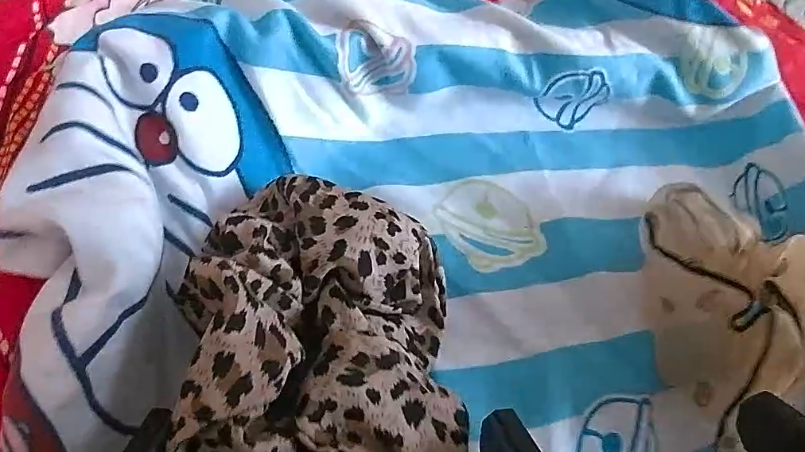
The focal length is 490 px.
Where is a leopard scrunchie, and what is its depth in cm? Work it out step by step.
Location: (321, 370)
Edge pixels: (188, 369), (447, 389)
Span in pixels = √((447 − 188)² + (389 − 369)²) = 260 px
Physical span ≈ 6.3 cm
Depth = focal length × physical span / span in pixels = 490 × 6.3 / 260 = 11.9 cm
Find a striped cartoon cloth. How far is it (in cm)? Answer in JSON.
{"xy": [544, 140], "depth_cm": 18.0}
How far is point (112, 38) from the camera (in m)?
0.139
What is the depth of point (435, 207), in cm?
16.9
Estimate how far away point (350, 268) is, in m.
0.126
